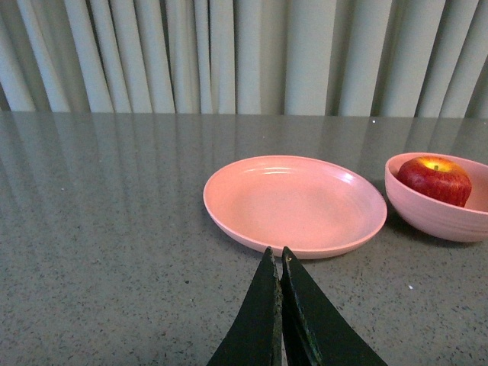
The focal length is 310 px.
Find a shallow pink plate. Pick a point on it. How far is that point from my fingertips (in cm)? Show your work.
Where the fingertips would meet: pixel (270, 251), depth: about 10.2 cm
Shallow pink plate: pixel (310, 206), depth: about 35.5 cm
Forward = object depth - fingertip depth = 35.5 - 10.2 = 25.3 cm
Right of the fingertips: about 6.9 cm
Down from the fingertips: about 0.1 cm
Straight-line distance = sqrt(forward^2 + right^2 + down^2) = sqrt(25.3^2 + 6.9^2 + 0.1^2) = 26.2 cm
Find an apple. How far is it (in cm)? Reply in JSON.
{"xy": [436, 177], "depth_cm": 30.0}
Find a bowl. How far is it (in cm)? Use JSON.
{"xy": [447, 221], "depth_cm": 27.0}
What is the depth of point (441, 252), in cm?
29.4
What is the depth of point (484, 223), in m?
0.256
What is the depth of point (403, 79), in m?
0.672
